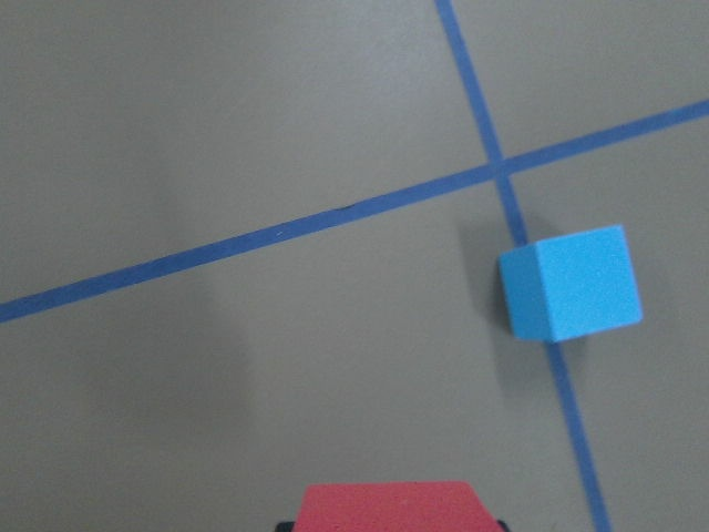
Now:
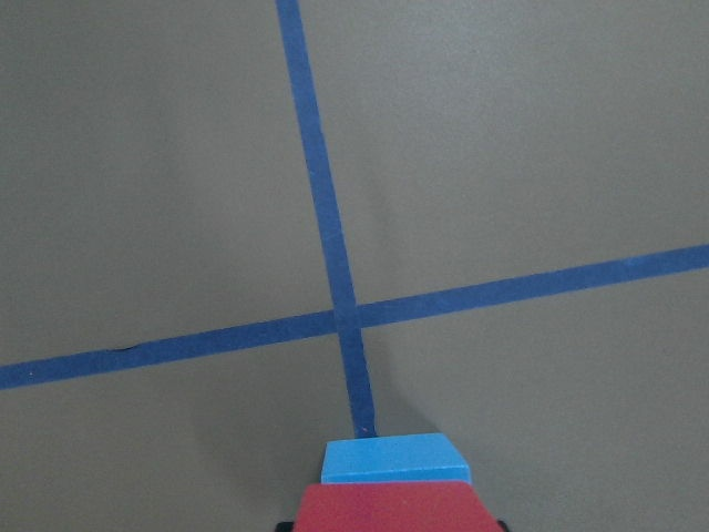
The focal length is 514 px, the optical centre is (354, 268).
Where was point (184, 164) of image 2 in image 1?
[367, 73]
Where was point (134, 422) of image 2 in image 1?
[362, 258]
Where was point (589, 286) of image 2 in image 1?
[650, 131]
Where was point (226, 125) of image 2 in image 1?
[392, 43]
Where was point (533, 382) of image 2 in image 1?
[625, 198]
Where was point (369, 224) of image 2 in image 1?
[502, 103]
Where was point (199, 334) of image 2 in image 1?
[398, 191]
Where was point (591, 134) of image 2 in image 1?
[636, 31]
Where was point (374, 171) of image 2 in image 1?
[500, 66]
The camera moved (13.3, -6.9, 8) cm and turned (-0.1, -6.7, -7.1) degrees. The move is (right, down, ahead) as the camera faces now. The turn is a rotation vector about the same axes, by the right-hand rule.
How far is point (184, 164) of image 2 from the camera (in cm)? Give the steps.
Same point in image 1: (367, 73)
Lens distortion: small
Without the rotation = (367, 73) rotated by (0.1, 6.7, 7.1) degrees = (452, 76)
Shift in x = 452 - 184 = 268 px
Pixels from centre = 452 - 354 = 98 px
Depth = (focal length × move right - pixels from centre × move ahead) / shift = (514 × 13.3 - 98 × 8) / 268 = (6836.2 - 784) / 268 = 6052.2 / 268 = 22.6 cm
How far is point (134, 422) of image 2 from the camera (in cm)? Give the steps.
Same point in image 1: (362, 258)
Lens distortion: small
Without the rotation = (362, 258) rotated by (0.1, 6.7, 7.1) degrees = (424, 262)
Shift in x = 424 - 134 = 290 px
Pixels from centre = 424 - 354 = 70 px
Depth = (focal length × move right - pixels from centre × move ahead) / shift = (514 × 13.3 - 70 × 8) / 290 = (6836.2 - 560) / 290 = 6276.2 / 290 = 21.6 cm
